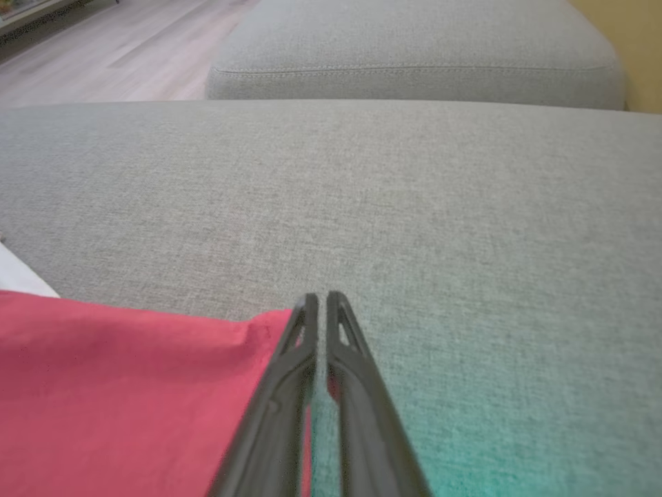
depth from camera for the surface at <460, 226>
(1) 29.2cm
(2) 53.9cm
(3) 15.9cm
3
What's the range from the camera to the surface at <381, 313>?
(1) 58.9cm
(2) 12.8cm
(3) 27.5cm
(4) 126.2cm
2
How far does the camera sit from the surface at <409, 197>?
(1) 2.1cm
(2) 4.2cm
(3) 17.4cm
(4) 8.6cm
3
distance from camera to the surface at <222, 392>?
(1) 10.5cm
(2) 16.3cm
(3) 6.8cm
1
